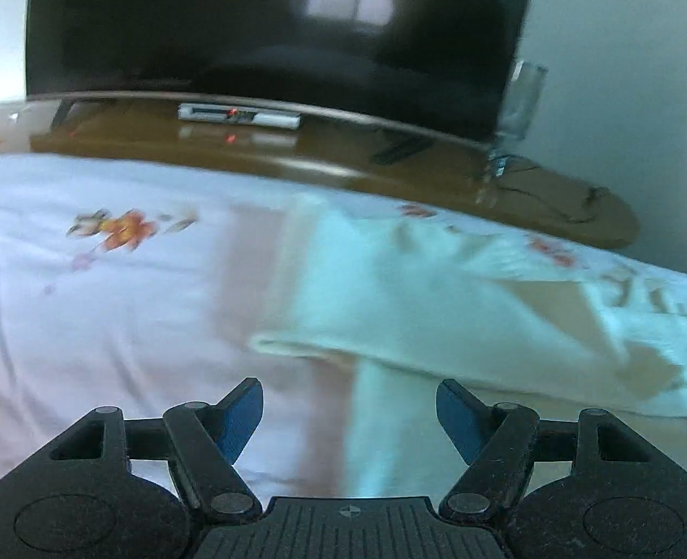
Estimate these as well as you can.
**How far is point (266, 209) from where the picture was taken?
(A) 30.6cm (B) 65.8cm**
(A) 30.6cm

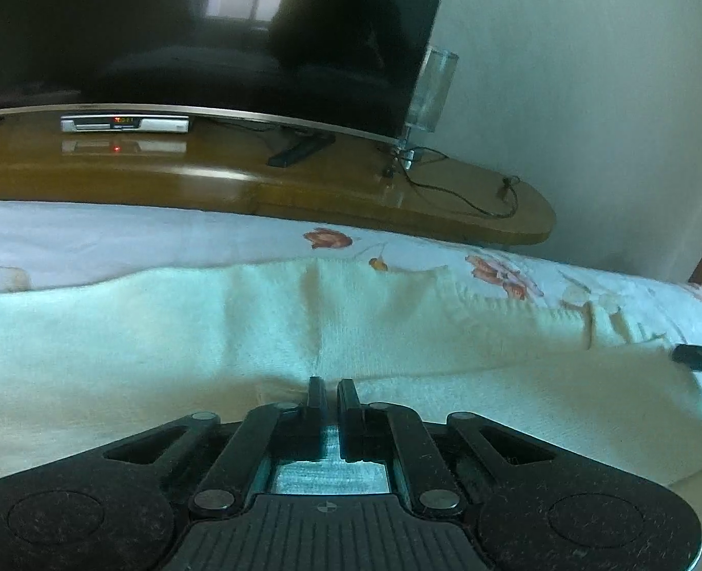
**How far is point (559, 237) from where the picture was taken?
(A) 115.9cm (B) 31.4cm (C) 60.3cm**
(A) 115.9cm

